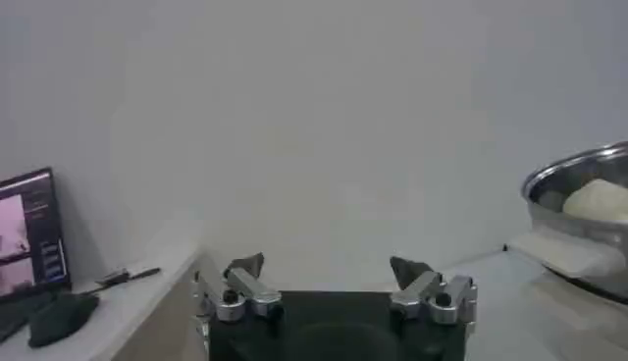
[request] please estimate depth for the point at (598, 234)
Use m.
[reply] 0.278
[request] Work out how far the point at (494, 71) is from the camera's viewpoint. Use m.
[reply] 0.635
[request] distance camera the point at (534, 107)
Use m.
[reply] 0.649
